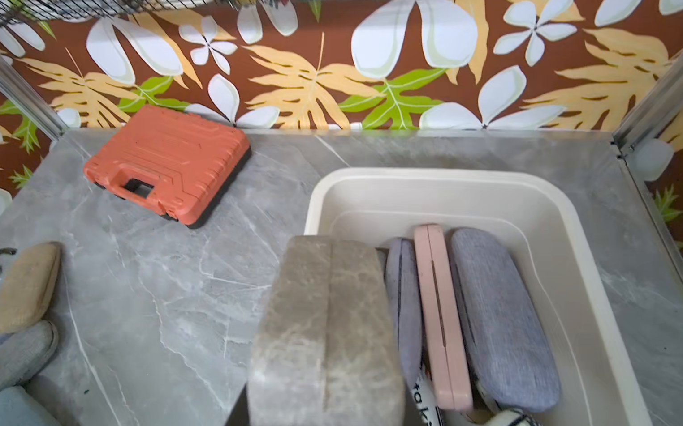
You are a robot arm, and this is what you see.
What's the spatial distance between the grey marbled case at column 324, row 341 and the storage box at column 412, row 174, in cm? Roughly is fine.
26 centimetres

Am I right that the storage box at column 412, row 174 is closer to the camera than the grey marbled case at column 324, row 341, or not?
No

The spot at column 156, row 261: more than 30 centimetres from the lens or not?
Yes

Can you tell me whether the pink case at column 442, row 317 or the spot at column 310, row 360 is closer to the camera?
The spot at column 310, row 360

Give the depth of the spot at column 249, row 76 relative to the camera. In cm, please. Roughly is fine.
55 centimetres

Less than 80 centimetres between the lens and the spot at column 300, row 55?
Yes

